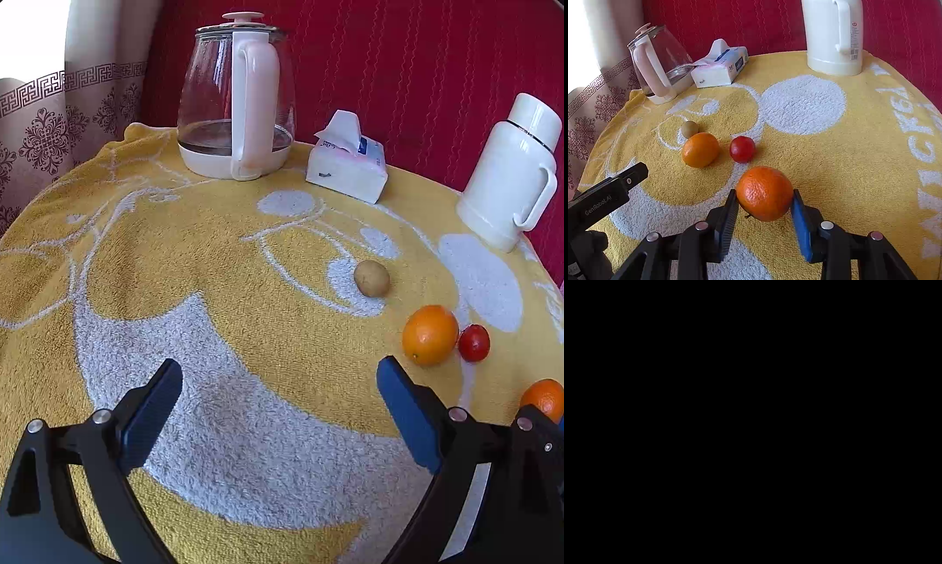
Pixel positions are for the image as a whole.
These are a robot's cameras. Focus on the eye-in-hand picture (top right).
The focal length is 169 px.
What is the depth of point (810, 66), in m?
0.316
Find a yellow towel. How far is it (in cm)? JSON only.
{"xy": [820, 164], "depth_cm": 16.3}
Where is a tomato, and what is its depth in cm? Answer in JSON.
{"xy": [742, 149], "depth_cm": 17.2}
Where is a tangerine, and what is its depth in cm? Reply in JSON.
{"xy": [765, 193], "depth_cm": 10.0}
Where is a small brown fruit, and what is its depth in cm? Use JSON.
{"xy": [689, 129], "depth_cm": 21.8}
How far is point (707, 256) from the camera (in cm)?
6.4
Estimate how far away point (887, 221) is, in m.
0.108
